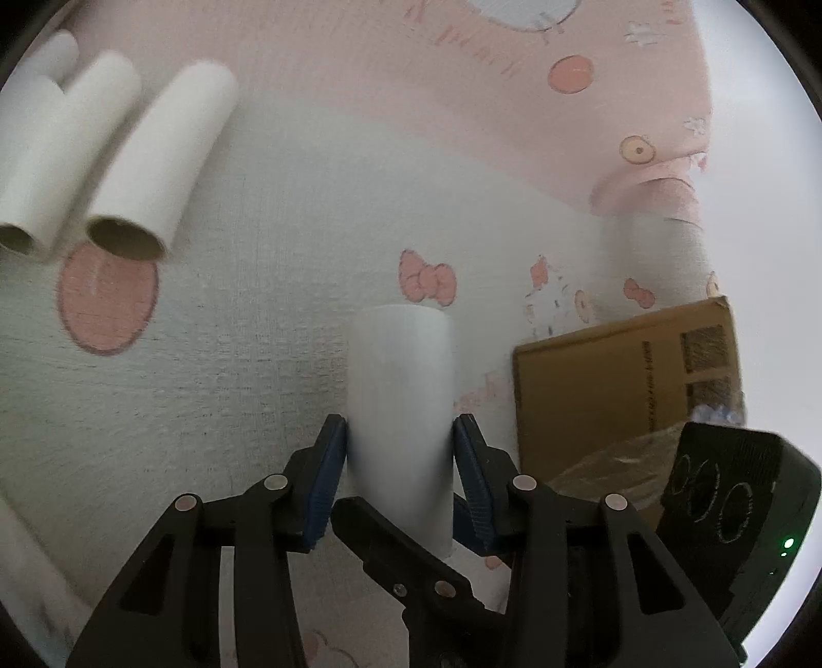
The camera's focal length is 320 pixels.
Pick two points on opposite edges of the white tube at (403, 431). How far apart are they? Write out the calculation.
Physical size ≈ 3.7 cm
Edge pixels: (349, 431), (450, 431)
Size in pixels = 450 - 349 = 101 px
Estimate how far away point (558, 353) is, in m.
0.24
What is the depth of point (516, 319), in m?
0.28
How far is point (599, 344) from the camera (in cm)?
20.7
